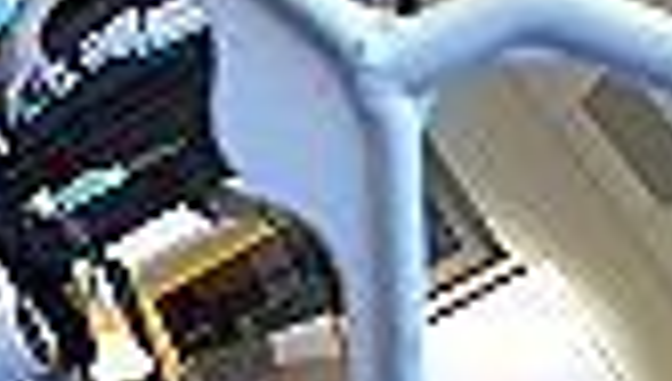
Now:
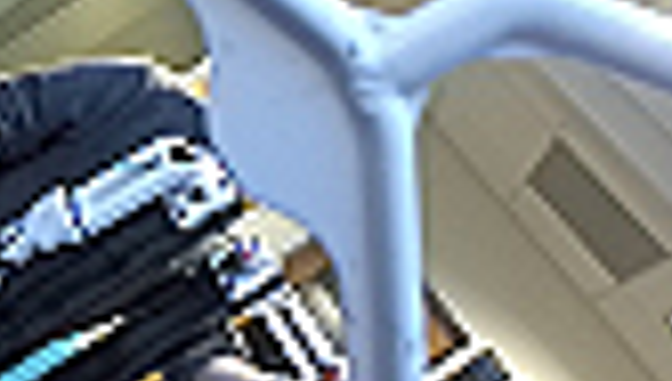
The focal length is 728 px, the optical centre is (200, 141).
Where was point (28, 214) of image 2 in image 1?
[105, 29]
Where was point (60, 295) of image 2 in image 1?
[130, 107]
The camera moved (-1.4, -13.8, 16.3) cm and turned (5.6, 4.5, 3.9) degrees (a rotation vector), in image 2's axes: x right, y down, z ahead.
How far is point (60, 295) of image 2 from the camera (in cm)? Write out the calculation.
Match in image 1: (130, 107)
Lens distortion: small
Without the rotation = (130, 107) rotated by (-5.6, -4.5, -3.9) degrees = (72, 185)
Shift in y = 185 - 295 = -110 px
Pixels from centre = 185 - 141 = 44 px
Depth = (focal length * move down - pixels from centre * move ahead) / shift = (728 * (-13.8) - 44 * 16.3) / (-110) = (-10046.4 - 717.2) / (-110) = -10763.6 / (-110) = 97.9 cm
